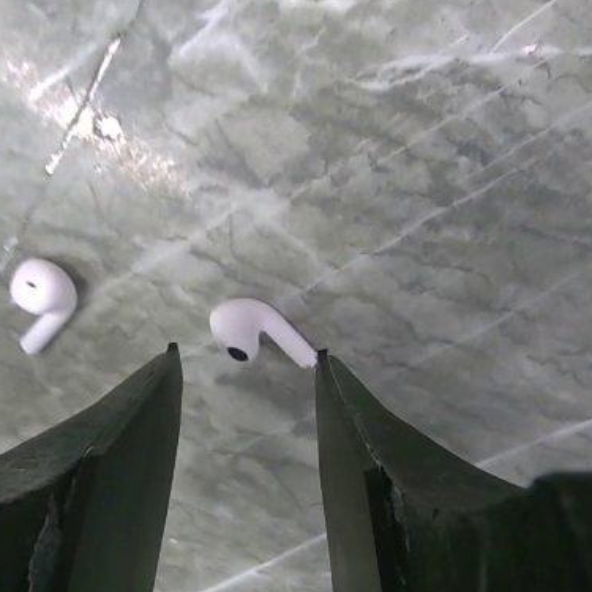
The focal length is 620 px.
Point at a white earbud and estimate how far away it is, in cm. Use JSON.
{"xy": [240, 321], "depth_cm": 17.7}
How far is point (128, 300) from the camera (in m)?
0.180
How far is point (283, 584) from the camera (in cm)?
21.0
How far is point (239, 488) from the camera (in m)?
0.198
